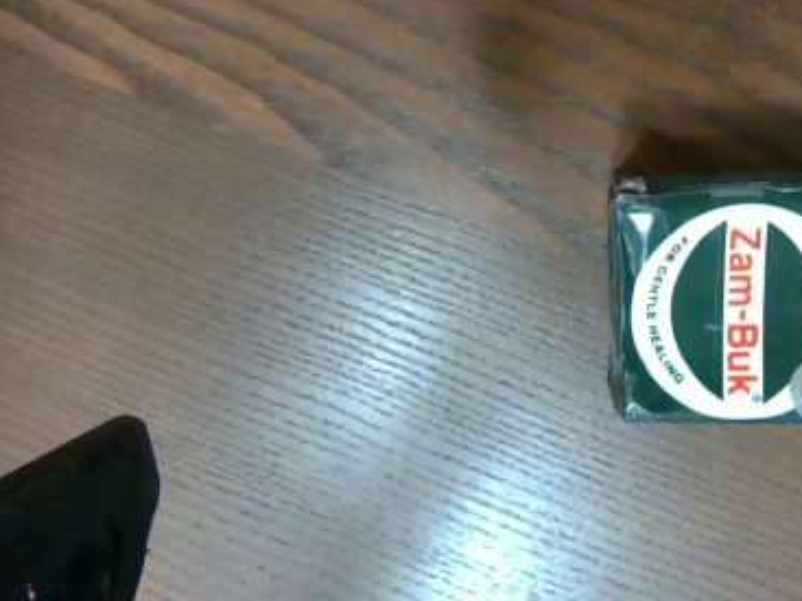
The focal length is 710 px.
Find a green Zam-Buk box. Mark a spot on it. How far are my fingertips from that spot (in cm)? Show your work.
Where the fingertips would meet: pixel (484, 460), depth ≈ 9.5 cm
Green Zam-Buk box: pixel (744, 248), depth ≈ 17.2 cm
Forward = object depth − fingertip depth = 17.2 − 9.5 = 7.7 cm
Right of the fingertips ≈ 6.2 cm
Down from the fingertips ≈ -2.4 cm
Distance = √(forward² + right² + down²) = √(7.7² + 6.2² + (-2.4)²) = 10.2 cm
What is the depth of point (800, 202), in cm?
16.9
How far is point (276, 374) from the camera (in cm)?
22.1
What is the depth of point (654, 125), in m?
0.194
